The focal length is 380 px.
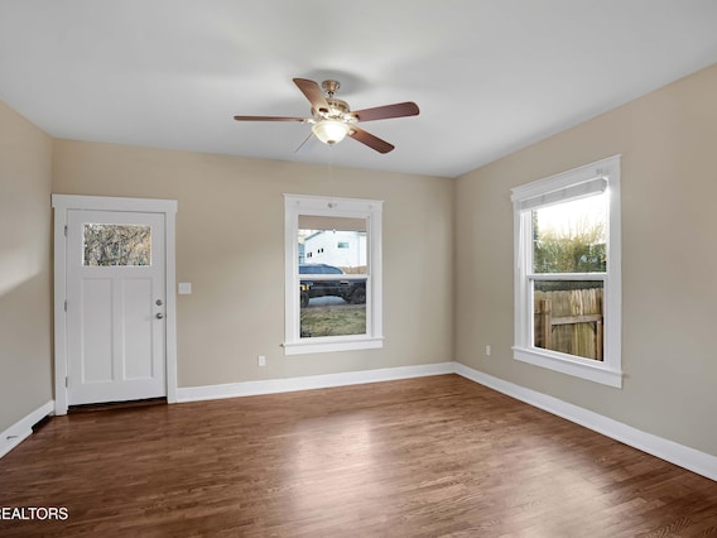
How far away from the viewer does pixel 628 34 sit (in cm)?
211

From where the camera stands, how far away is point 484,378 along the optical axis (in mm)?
4600

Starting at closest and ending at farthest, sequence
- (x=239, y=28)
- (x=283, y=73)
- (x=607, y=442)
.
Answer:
1. (x=239, y=28)
2. (x=283, y=73)
3. (x=607, y=442)

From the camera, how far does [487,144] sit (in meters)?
3.88

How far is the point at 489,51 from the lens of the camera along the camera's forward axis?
2.27 meters

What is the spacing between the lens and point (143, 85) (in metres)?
2.66

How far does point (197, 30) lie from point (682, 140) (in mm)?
3177

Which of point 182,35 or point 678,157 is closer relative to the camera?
point 182,35

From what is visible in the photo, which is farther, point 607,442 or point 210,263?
point 210,263

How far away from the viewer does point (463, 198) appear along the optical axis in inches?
197

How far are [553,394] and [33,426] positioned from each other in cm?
469

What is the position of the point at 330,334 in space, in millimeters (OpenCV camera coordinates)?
(-347, 797, 4696)

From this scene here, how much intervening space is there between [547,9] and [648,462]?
2952 mm

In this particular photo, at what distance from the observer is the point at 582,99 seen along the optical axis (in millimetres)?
2893

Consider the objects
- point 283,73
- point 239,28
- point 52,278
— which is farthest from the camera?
point 52,278

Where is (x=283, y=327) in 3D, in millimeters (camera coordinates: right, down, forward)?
(-860, 674, 4397)

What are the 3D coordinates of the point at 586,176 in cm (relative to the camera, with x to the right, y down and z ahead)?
(195, -79, 328)

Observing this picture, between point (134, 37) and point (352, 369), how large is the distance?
12.4 feet

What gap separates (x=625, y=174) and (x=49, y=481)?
181 inches

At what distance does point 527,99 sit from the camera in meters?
2.89

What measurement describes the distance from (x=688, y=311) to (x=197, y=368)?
429 cm

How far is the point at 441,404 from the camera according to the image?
153 inches

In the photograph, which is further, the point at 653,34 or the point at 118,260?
the point at 118,260
